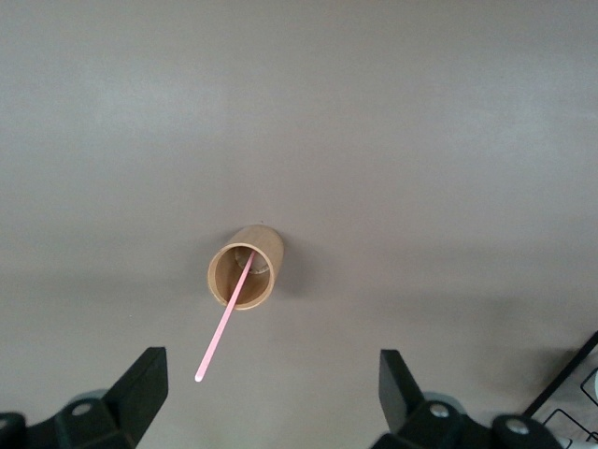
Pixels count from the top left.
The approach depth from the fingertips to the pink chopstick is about 19.7 centimeters.
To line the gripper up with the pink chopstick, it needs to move 8.0 centimeters to the left.
